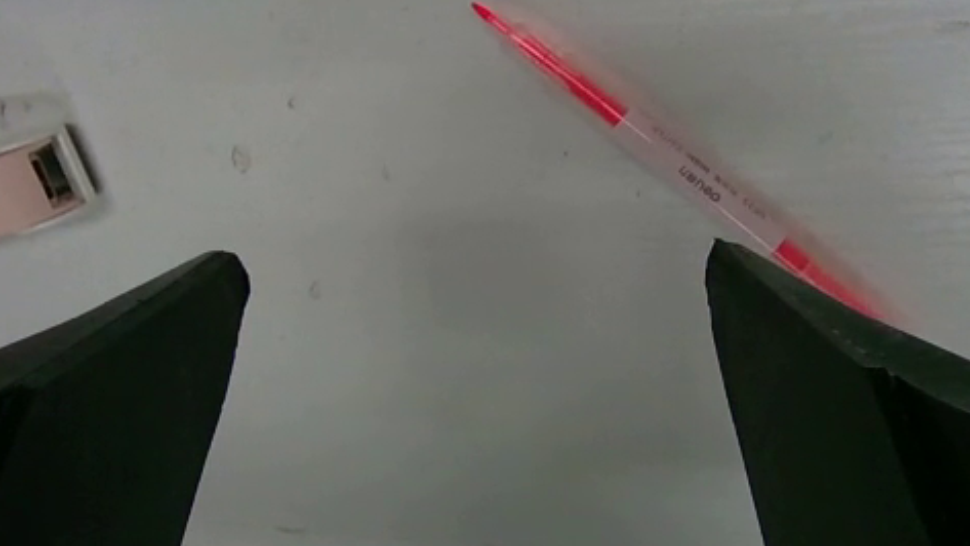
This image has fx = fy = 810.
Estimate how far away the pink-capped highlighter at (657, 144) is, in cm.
20.1
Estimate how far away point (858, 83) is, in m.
0.182
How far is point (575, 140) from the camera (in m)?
0.207
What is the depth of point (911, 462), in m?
0.075
